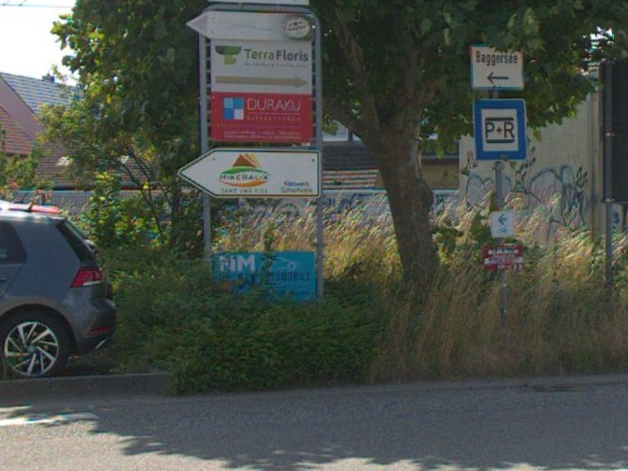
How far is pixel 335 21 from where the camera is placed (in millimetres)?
16515

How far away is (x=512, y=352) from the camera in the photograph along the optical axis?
1449 centimetres

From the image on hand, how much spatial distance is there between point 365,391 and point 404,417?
154cm

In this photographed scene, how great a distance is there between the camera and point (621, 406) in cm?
1232

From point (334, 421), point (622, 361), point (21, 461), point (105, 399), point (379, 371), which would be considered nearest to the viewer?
point (21, 461)

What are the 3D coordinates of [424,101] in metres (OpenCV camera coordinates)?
(1.22, -1.41, 16.67)

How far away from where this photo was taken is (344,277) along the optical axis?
60.6 feet

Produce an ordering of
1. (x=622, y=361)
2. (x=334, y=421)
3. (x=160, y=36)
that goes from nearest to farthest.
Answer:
(x=334, y=421) → (x=622, y=361) → (x=160, y=36)

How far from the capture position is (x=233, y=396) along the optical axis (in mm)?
12840

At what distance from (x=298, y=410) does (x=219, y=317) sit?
1920 mm

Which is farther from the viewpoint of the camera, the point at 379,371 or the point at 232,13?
the point at 232,13

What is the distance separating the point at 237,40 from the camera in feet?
48.0

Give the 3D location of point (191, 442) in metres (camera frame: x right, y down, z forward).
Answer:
(-0.85, 1.37, 10.59)

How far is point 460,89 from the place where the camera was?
607 inches

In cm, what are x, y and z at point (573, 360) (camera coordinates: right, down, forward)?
(253, 116, 1455)

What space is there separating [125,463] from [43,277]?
11.9 feet

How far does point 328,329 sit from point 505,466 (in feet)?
14.2

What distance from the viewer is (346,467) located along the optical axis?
31.5 ft

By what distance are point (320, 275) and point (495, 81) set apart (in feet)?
14.3

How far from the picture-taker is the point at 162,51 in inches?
606

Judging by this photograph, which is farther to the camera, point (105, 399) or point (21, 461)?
point (105, 399)

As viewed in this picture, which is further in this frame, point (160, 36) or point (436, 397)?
point (160, 36)

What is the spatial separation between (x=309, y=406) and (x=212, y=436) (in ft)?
5.23
